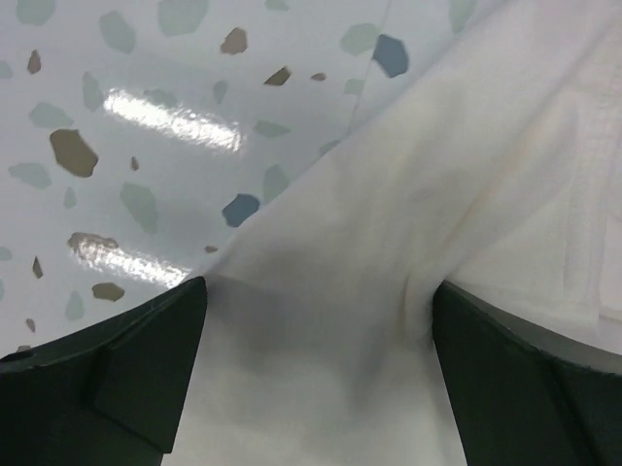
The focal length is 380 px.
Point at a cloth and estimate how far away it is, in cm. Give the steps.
Location: (476, 184)
Edges: (255, 216), (601, 258)
Span in the image = √((601 - 255)² + (258 - 216)²) = 349 px
Physical span ≈ 13.0 cm
Distance from the camera = focal length × physical span / span in the image = 380 × 13.0 / 349 = 14.2 cm
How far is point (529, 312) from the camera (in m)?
0.14
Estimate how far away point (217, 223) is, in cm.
15.4
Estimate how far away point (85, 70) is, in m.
0.14
